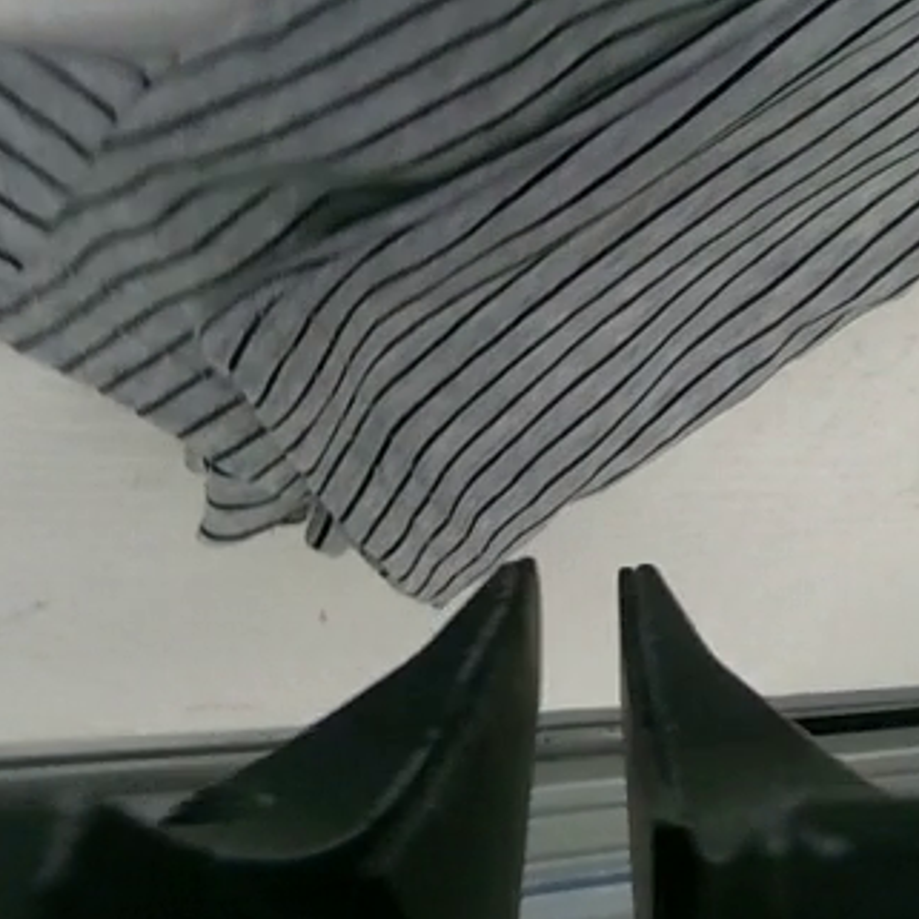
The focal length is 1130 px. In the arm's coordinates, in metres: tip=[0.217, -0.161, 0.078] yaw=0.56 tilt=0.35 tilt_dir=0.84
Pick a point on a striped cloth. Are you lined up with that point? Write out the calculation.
Striped cloth: pixel (516, 187)
Spot straight below the gripper: (465, 275)
Offset right in the image ≈ 0.010 m
Offset up in the image ≈ 0.016 m
Image right, in the arm's axes = (cos(yaw), sin(yaw)) = (cos(0.56), sin(0.56)) = (0.847, 0.531)
Image up, in the arm's axes = (-sin(yaw), cos(yaw)) = (-0.531, 0.847)
Move = offset right * image right + offset up * image up = 0.010 * (0.847, 0.531) + 0.016 * (-0.531, 0.847) = (0.000, 0.019) m
Target = tip + move = (0.217, -0.161) + (0.000, 0.019) = (0.217, -0.142) m
Length of the move = sqrt(0.000^2 + 0.019^2) = 0.019 m
Lined up (within 0.02 m)? 0.019 < 0.02, so yes
